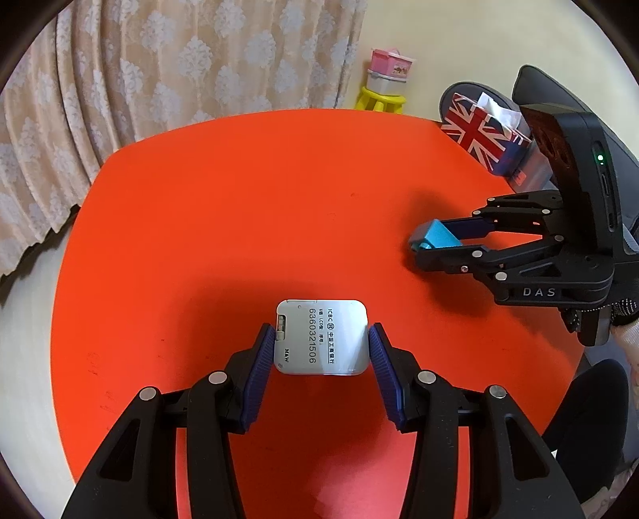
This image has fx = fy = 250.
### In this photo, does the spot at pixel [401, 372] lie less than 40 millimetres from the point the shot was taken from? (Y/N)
N

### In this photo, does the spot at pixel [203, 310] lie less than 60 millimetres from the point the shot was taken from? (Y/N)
N

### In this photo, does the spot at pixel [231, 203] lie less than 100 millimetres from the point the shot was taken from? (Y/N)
N

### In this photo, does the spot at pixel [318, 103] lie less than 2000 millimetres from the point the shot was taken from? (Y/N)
Y

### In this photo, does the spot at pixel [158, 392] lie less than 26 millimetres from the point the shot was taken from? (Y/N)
N

